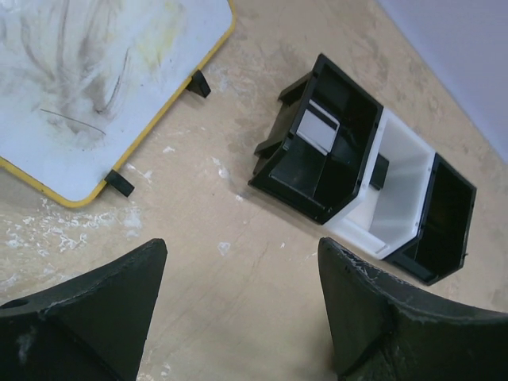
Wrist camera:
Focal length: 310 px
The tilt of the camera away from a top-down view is 28 degrees.
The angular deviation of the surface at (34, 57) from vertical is 56 degrees.
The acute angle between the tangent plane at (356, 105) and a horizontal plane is 88 degrees.
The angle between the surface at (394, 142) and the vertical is 4 degrees.
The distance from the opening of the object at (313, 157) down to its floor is 76 mm.
